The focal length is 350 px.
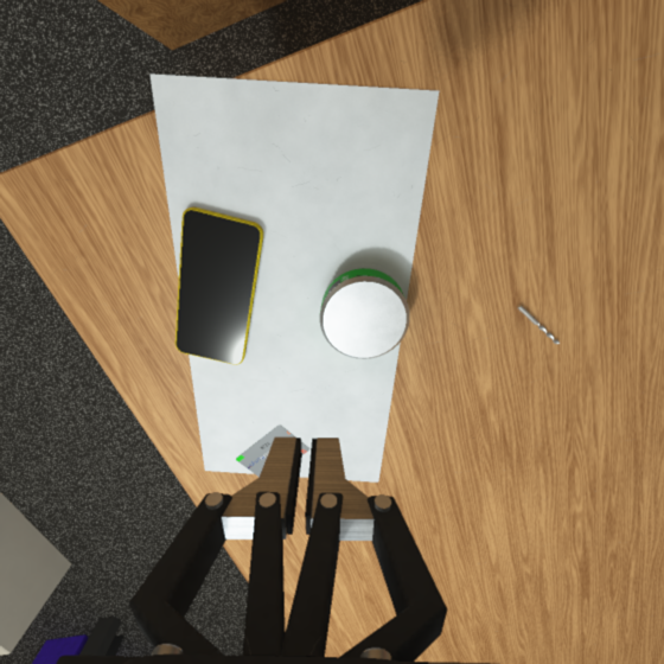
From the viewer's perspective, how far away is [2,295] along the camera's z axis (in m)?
1.173

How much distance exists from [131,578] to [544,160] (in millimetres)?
2450

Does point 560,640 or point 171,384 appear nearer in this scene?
point 171,384

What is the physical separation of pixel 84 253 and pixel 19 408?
1.479 m

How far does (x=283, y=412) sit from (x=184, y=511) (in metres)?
1.523

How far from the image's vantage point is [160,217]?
32.8 cm

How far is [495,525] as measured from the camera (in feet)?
1.617

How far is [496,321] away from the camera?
36.1 centimetres

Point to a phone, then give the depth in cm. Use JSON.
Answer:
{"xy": [216, 285], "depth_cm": 34.4}

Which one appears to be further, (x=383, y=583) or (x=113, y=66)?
(x=113, y=66)

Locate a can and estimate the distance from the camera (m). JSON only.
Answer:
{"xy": [364, 313], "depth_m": 0.323}

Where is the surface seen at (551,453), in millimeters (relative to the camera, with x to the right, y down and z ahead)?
(272, 150, 433)

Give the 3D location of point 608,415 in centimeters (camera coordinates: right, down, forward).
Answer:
(32.1, 9.7, 40.6)

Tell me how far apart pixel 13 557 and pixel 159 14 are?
2156 millimetres

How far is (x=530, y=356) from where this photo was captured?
376mm

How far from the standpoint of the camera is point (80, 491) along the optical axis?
1571 millimetres

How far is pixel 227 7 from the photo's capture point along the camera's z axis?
0.768m

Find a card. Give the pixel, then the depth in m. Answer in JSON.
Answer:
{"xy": [261, 448], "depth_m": 0.444}

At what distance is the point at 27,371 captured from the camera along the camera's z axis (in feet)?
4.271

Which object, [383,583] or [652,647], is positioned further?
[652,647]
